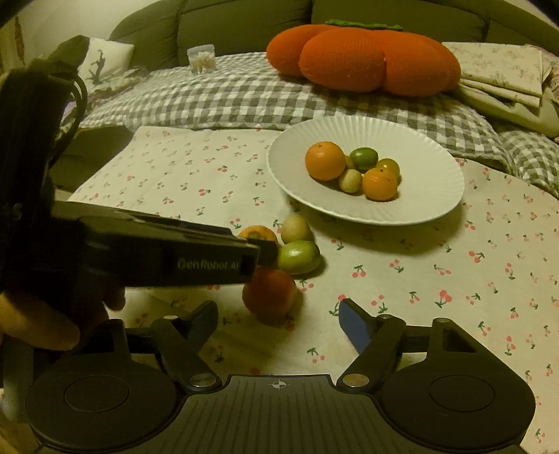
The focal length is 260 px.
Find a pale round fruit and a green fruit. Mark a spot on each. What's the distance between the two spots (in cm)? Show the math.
Pale round fruit: pixel (296, 229), depth ≈ 21.1 cm
Green fruit: pixel (298, 258), depth ≈ 19.3 cm
Gap in the image plane ≈ 2.2 cm
Depth gap = 21.1 - 19.3 = 1.8 cm
Total distance = √(gap in the image plane² + depth gap²) = √(2.2² + 1.8²) = 2.8 cm
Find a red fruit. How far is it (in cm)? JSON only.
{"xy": [270, 297], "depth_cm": 16.6}
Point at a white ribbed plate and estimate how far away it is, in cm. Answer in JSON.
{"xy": [429, 195], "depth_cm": 22.0}
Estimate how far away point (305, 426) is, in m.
0.04
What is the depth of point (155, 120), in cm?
43.6
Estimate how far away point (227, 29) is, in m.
0.70
